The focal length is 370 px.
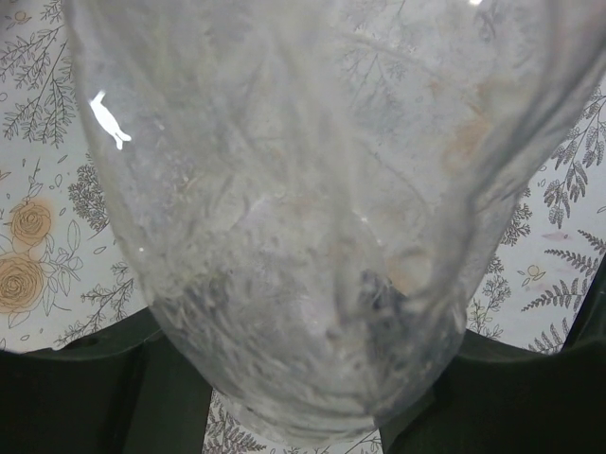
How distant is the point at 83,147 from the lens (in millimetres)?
254

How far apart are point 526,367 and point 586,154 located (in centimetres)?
28.3

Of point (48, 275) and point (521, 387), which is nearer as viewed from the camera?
point (521, 387)

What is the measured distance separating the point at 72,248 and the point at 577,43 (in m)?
0.372

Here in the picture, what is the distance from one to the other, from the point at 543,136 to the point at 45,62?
358mm

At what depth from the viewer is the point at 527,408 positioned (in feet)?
0.157

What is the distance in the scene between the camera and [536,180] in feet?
0.835

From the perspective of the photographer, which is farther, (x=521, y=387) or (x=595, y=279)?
(x=595, y=279)

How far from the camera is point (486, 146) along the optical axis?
247 mm

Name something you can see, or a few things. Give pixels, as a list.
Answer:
- clear unlabelled bottle (312, 217)

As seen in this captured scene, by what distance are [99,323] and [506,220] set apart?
0.280 metres

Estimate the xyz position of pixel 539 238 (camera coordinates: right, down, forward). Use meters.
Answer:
(0.165, 0.006, 0.250)

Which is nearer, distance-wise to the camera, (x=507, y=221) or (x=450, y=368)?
(x=450, y=368)

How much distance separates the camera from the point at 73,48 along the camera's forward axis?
10.09 inches

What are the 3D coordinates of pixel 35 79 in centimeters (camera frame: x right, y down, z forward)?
(-18.4, -10.7, 26.0)

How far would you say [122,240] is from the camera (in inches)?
9.70

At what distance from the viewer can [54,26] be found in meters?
0.265

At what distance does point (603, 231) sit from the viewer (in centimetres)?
25.1
